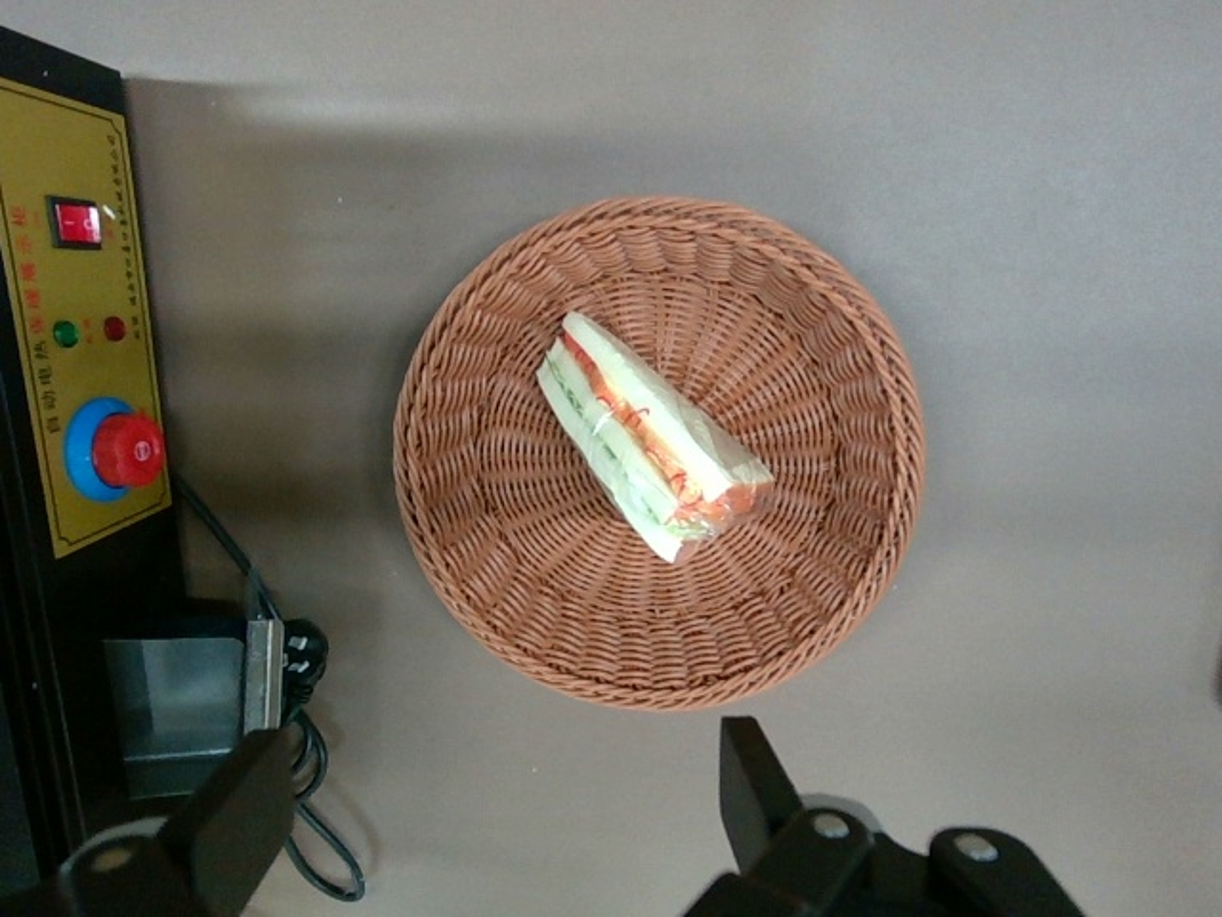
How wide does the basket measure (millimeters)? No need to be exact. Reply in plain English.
I'd put it at 291 millimetres.
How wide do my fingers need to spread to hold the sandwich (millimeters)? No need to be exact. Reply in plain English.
It measures about 61 millimetres.
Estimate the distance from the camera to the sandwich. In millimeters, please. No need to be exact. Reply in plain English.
It's about 358 millimetres away.
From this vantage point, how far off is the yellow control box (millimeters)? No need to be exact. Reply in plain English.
Depth: 379 millimetres.
